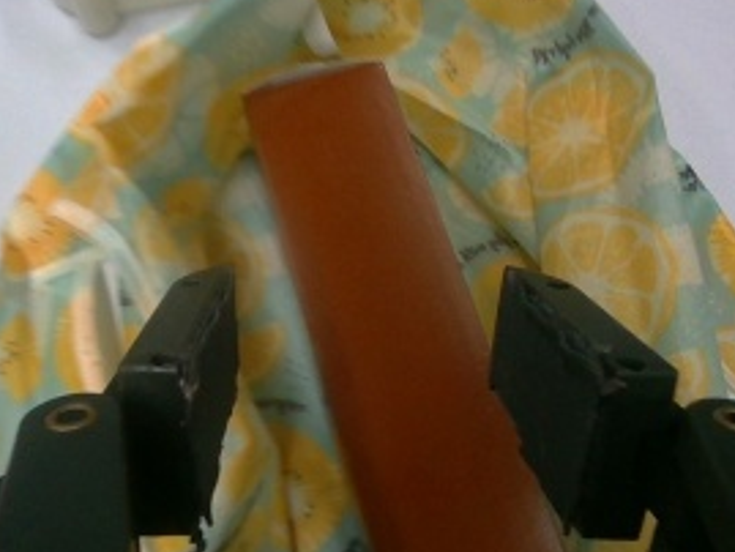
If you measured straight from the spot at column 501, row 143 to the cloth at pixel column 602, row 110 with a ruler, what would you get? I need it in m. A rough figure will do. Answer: 0.03
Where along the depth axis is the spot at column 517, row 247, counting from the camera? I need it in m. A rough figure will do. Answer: 0.24
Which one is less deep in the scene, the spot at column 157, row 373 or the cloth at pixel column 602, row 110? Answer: spot at column 157, row 373
